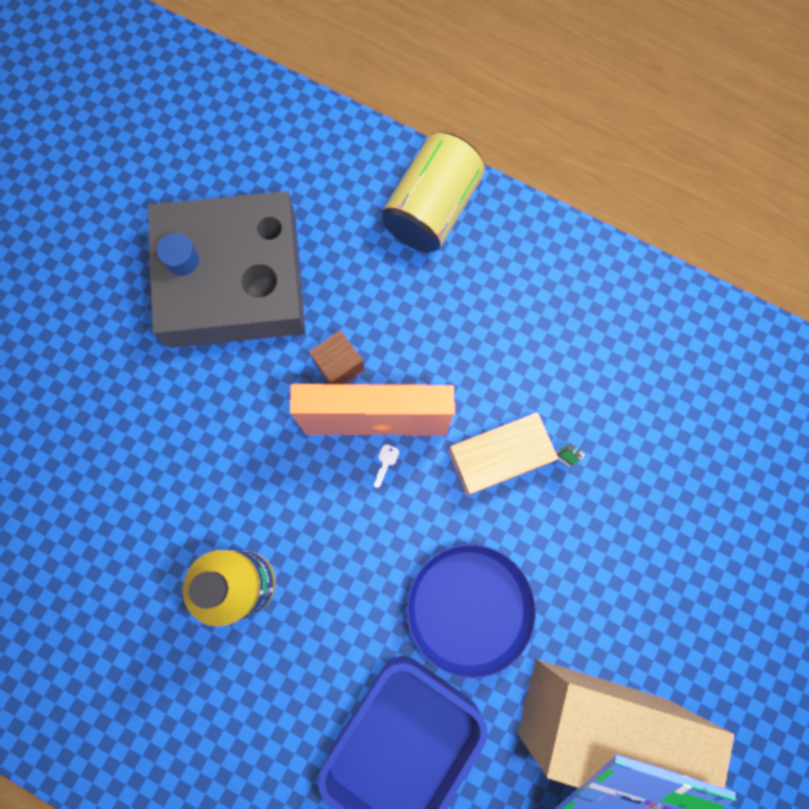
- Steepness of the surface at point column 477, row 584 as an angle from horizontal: 0°
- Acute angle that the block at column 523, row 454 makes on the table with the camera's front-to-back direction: 66°
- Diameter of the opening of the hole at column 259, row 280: 37 millimeters
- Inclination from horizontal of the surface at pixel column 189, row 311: 0°
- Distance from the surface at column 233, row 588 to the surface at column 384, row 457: 217 millimeters
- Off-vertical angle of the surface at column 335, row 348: 90°
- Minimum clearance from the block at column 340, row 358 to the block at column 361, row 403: 21 millimeters
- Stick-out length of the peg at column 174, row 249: 27 millimeters
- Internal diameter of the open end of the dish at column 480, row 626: 124 millimeters
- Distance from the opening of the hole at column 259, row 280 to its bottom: 36 millimeters
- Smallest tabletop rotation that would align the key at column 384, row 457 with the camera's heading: 19°
